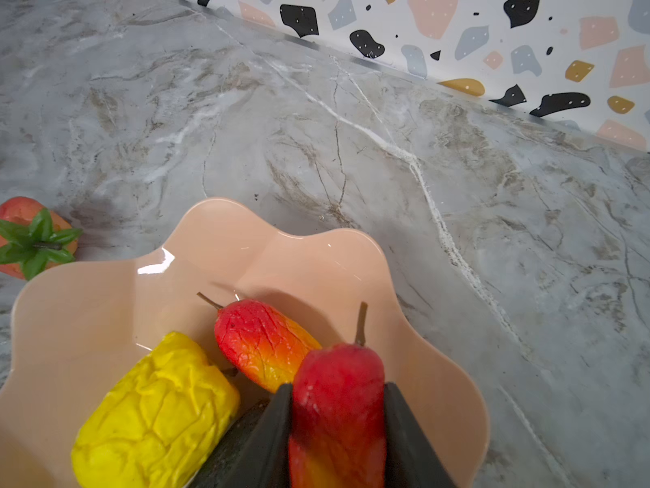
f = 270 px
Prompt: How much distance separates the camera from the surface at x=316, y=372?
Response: 8.6 centimeters

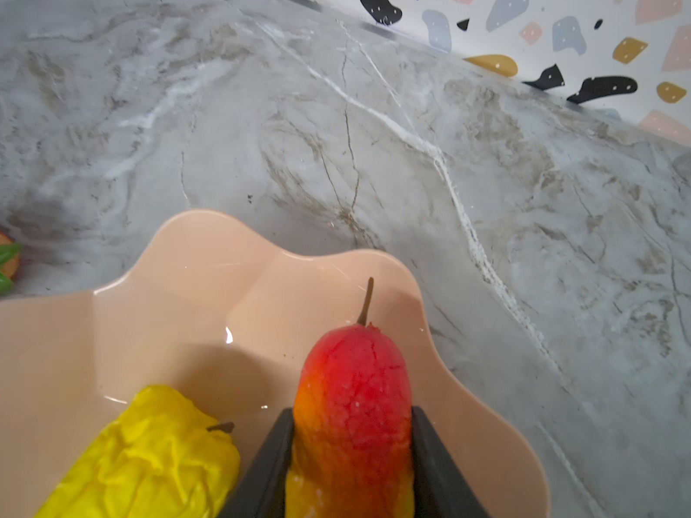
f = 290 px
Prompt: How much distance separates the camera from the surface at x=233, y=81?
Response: 26.1 centimeters

